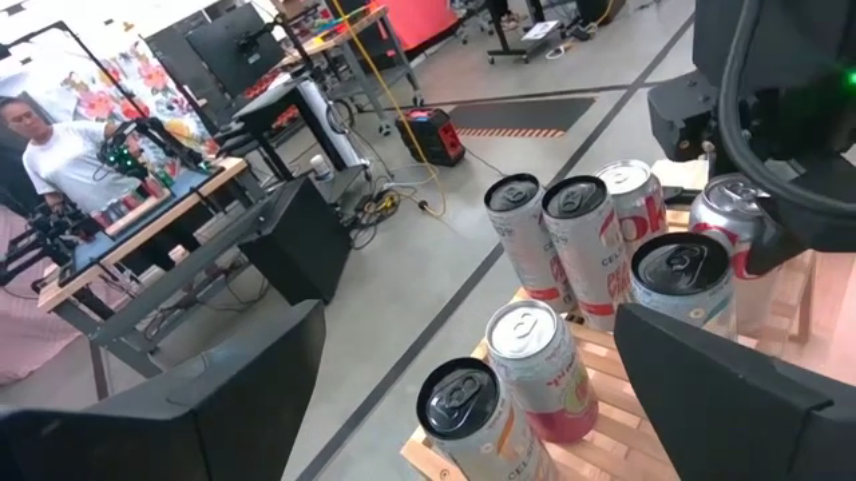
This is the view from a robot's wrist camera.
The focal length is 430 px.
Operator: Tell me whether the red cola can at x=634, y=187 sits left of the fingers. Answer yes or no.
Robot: no
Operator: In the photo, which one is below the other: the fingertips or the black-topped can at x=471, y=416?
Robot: In the photo, the black-topped can at x=471, y=416 is below the fingertips.
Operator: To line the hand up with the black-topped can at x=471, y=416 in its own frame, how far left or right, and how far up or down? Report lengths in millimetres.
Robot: Go 12 millimetres right and 121 millimetres down.
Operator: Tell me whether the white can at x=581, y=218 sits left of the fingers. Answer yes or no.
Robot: no
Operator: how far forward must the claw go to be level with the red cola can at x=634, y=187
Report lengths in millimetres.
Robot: Approx. 280 millimetres.
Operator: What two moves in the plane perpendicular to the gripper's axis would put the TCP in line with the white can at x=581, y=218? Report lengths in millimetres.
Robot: The gripper should go 106 millimetres right and 41 millimetres down.
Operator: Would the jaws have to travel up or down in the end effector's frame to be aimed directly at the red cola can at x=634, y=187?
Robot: Go down.
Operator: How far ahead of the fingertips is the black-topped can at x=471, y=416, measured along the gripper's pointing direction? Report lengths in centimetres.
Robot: It's 10.2 centimetres.
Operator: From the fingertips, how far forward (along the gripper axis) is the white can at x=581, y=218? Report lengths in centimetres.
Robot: 23.0 centimetres in the pointing direction.
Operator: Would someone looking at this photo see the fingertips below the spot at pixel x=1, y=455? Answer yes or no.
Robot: No.
